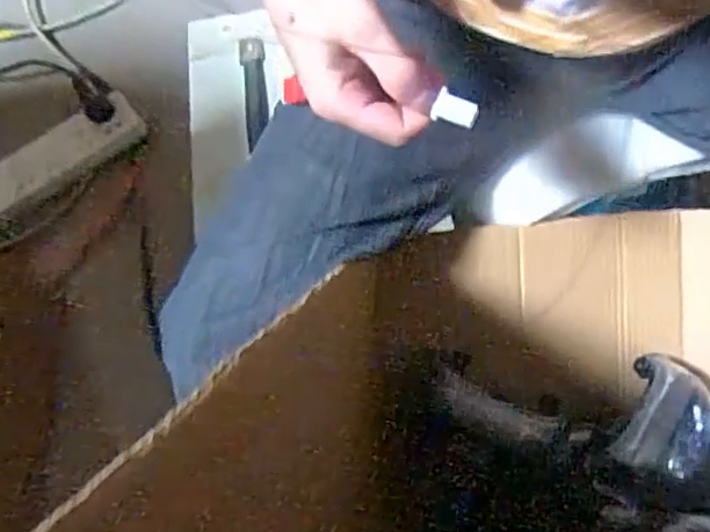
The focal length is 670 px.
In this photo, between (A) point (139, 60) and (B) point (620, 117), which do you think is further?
(A) point (139, 60)

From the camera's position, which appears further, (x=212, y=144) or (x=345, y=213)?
(x=212, y=144)

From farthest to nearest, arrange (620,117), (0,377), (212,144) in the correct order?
(0,377) → (212,144) → (620,117)

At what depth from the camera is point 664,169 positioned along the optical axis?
51.0 centimetres

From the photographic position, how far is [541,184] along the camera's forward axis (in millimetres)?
524

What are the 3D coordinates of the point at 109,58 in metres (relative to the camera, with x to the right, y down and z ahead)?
(-0.336, -0.302, 1.079)

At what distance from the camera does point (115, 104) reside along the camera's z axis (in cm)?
99.5

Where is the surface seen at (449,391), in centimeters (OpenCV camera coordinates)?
(7.8, 9.9, 52.9)

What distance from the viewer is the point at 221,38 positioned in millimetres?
837

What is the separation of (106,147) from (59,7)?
28.1 cm

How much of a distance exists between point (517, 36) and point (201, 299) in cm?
27.0

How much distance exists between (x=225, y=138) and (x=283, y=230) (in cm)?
34.6

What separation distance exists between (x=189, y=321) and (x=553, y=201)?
0.938 ft

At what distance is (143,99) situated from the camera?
102.5 centimetres

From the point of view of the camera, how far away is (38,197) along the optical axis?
3.136 ft

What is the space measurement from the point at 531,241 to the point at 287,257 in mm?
213

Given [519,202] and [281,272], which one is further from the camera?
[519,202]

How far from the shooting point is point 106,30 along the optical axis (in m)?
1.100

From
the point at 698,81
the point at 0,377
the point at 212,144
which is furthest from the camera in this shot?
the point at 0,377

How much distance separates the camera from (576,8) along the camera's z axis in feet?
1.323

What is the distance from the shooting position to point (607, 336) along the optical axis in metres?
0.567

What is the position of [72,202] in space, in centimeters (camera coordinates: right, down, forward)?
(-33.9, -8.2, 95.5)

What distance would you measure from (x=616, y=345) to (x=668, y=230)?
0.377ft
